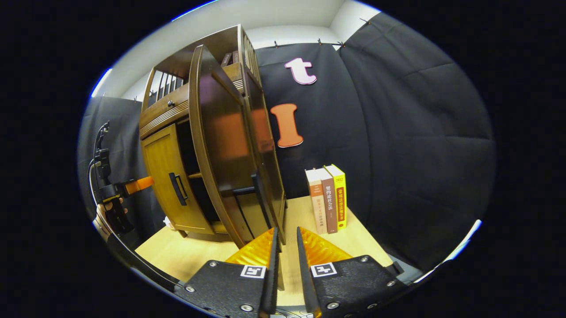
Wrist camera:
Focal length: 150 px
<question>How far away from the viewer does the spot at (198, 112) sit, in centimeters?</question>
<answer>That's 10.8 centimeters.</answer>
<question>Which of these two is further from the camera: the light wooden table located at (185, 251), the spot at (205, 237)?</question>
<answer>I think the spot at (205, 237).</answer>
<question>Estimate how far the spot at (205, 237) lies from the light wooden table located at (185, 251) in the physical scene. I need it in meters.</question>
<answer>approx 0.163 meters</answer>
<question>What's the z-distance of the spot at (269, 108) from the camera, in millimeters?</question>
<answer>Around 899 millimeters.</answer>
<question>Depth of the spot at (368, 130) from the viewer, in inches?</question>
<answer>Around 34.9 inches.</answer>
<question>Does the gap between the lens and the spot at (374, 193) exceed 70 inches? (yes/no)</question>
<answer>No.</answer>
